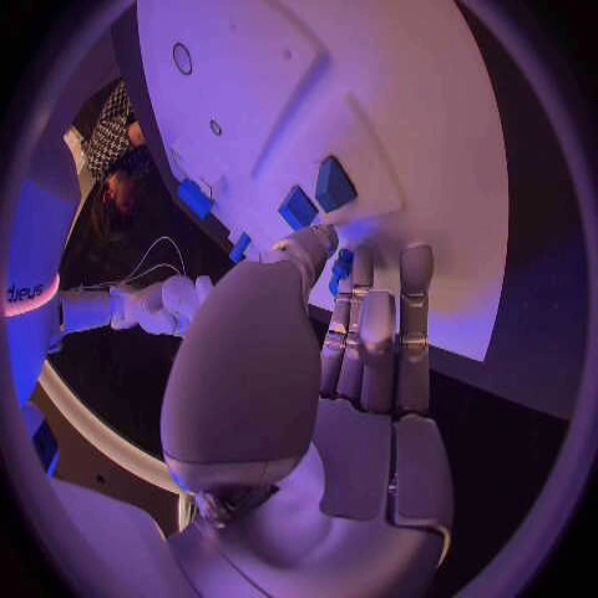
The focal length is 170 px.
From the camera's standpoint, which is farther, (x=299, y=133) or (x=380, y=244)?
(x=380, y=244)

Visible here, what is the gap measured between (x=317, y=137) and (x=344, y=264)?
2.64 inches

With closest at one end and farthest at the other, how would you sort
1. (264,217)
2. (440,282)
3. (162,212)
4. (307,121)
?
(307,121) → (440,282) → (264,217) → (162,212)

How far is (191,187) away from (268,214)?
0.167 m

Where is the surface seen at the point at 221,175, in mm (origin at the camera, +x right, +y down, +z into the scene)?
(-88, -109, 154)

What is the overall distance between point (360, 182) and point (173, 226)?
2.487 ft

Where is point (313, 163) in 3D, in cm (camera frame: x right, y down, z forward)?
(0.7, -6.2, 8.5)

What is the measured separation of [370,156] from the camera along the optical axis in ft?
0.205

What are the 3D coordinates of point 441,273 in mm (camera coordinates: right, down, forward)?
(92, -14, 88)

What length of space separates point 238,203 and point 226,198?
0.029 meters

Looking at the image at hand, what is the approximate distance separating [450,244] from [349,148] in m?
0.068

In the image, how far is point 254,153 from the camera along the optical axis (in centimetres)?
10.3

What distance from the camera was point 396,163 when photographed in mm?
61

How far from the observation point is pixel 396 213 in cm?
8.1

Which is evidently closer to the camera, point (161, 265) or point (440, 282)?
point (440, 282)

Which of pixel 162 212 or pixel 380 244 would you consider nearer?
pixel 380 244

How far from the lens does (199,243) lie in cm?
63.3

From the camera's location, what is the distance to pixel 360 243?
0.391 ft

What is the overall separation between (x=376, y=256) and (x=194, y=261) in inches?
28.70

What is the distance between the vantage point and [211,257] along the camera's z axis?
2.191 ft

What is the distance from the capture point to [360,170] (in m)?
0.071

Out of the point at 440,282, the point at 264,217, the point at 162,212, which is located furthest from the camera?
the point at 162,212

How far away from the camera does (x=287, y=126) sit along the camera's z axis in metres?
0.074
